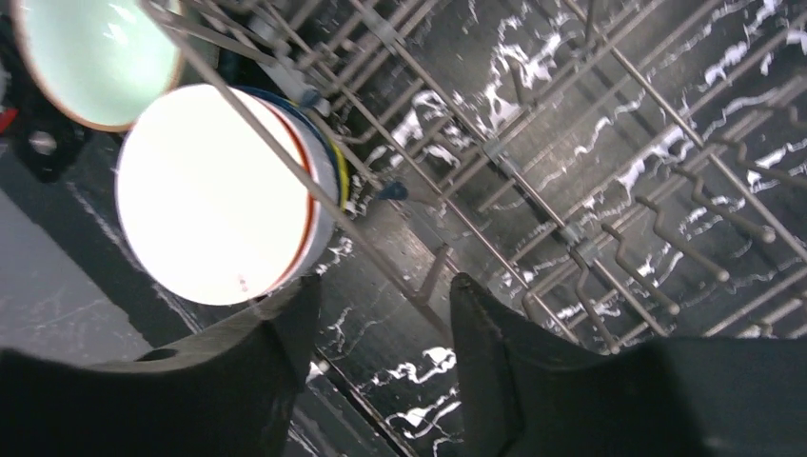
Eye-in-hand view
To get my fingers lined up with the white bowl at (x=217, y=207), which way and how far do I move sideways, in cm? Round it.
left 9
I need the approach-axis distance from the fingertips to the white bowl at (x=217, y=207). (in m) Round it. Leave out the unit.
0.07
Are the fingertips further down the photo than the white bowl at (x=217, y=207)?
yes
